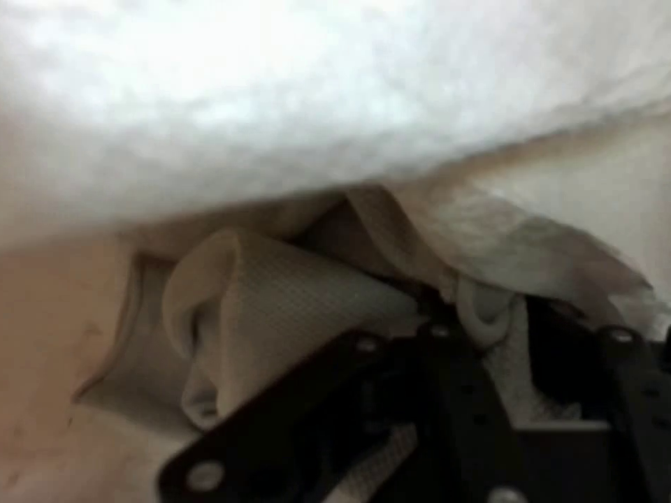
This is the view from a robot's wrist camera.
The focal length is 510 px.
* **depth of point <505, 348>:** 128 mm
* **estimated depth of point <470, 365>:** 104 mm
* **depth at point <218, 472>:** 83 mm
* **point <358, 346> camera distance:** 118 mm
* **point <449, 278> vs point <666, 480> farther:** point <449, 278>
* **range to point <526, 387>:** 125 mm
